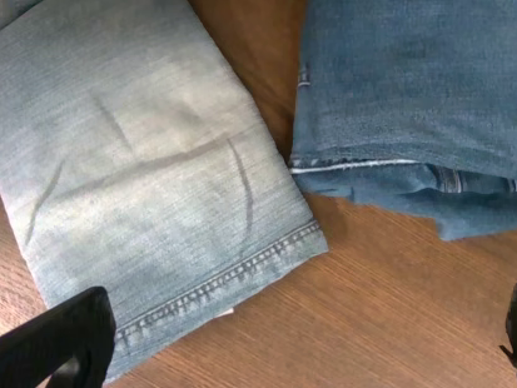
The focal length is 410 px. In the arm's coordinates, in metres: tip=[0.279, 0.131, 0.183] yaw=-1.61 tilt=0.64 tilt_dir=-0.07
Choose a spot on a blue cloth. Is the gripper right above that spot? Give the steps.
Blue cloth: at (442, 137)
Spot straight below the gripper: (304, 264)
Error right in the image ≈ 0.080 m
Error up in the image ≈ 0.076 m
Image right, in the arm's axes = (cos(yaw), sin(yaw)) = (cos(-1.61), sin(-1.61)) = (-0.039, -0.999)
Image up, in the arm's axes = (-sin(yaw), cos(yaw)) = (0.999, -0.039)
Move = error right · image right + error up · image up = 0.080 · (-0.039, -0.999) + 0.076 · (0.999, -0.039) = (0.073, -0.083) m
Target = tip + move = (0.279, 0.131) + (0.073, -0.083) = (0.352, 0.048) m
Distance to move = √(0.073² + (-0.083)²) = 0.111 m
Lined up (within 0.02 m)? 0.111 ≥ 0.02, so no
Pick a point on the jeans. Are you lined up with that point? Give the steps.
Jeans: at (155, 205)
Spot straight below the gripper: (304, 264)
Error right in the image ≈ -0.091 m
Error up in the image ≈ 0.033 m
Image right, in the arm's axes = (cos(yaw), sin(yaw)) = (cos(-1.61), sin(-1.61)) = (-0.039, -0.999)
Image up, in the arm's axes = (-sin(yaw), cos(yaw)) = (0.999, -0.039)
Move = error right · image right + error up · image up = -0.091 · (-0.039, -0.999) + 0.033 · (0.999, -0.039) = (0.037, 0.090) m
Target = tip + move = (0.279, 0.131) + (0.037, 0.090) = (0.316, 0.221) m
Distance to move = √(0.037² + 0.090²) = 0.097 m
Lined up (within 0.02 m)? 0.097 ≥ 0.02, so no
